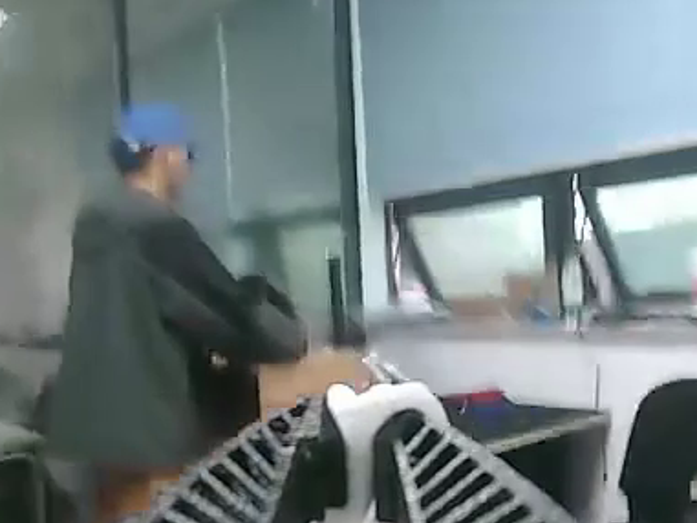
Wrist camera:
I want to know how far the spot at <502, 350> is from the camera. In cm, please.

259.8 centimetres

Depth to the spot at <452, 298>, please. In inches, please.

108.9 inches

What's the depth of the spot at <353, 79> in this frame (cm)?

308.6 centimetres

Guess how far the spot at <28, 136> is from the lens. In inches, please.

103.2 inches

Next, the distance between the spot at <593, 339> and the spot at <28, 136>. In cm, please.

180.6 centimetres

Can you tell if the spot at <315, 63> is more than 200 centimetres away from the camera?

Yep

